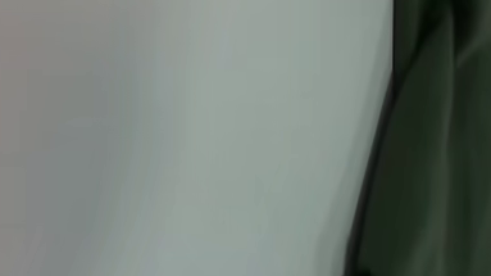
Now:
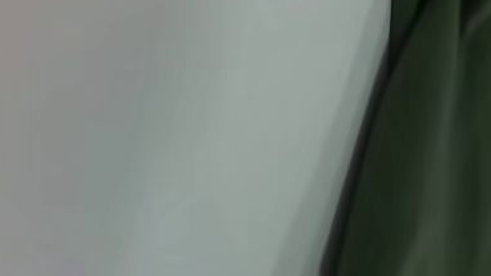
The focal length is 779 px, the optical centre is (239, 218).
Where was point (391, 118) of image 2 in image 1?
[401, 132]
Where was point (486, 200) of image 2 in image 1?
[476, 213]
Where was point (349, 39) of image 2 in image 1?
[365, 64]
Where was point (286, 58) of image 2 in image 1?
[322, 73]
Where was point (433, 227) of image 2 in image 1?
[439, 227]
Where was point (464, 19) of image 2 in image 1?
[455, 53]
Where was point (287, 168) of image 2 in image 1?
[324, 166]
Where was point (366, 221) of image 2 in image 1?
[385, 217]
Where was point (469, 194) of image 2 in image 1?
[462, 206]
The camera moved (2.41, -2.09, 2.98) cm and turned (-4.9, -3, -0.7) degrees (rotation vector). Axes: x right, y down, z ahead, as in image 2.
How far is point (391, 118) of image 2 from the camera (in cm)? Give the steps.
Match in image 1: (401, 132)
Lens distortion: small
Corrected for the turn = (401, 132) rotated by (4.9, 3, 0.7) degrees = (448, 65)
Shift in x = 448 − 391 = 57 px
Pixels from centre = 448 − 239 = 209 px
Depth = (focal length × move right − pixels from centre × move ahead) / shift = (779 × 2.41 − 209 × 2.98) / 57 = (1877.39 − 622.82) / 57 = 1254.57 / 57 = 22.0 cm
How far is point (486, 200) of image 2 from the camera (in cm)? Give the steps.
Match in image 1: (476, 213)
Lens distortion: small
Corrected for the turn = (476, 213) rotated by (4.9, 3, 0.7) degrees = (523, 149)
Shift in y = 149 − 200 = -51 px
Pixels from centre = 149 − 218 = -69 px
Depth = (focal length × move down − pixels from centre × move ahead) / shift = (779 × (-2.09) − (-69) × 2.98) / (-51) = (-1628.11 − (-205.62)) / (-51) = -1422.49 / (-51) = 27.9 cm
